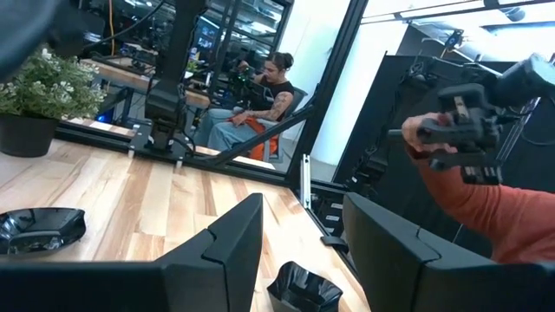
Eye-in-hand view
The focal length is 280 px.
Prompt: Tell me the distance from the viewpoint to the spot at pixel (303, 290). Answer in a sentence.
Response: As far as I can tell, the spot at pixel (303, 290) is 14.8 in from the camera.

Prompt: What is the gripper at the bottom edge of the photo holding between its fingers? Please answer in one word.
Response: Nothing

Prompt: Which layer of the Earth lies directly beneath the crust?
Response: The mantle

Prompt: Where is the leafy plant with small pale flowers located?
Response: The plant is in a dark pot on the wooden table.

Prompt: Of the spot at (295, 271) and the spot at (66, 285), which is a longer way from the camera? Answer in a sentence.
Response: In terms of distance to the camera, between the spot at (295, 271) and the spot at (66, 285) the larger belongs to the spot at (295, 271).

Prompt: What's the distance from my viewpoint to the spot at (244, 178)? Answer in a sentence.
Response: The distance from the camera to the spot at (244, 178) is 28.7 in.

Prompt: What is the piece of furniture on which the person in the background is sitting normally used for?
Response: A chair is normally used for sitting.

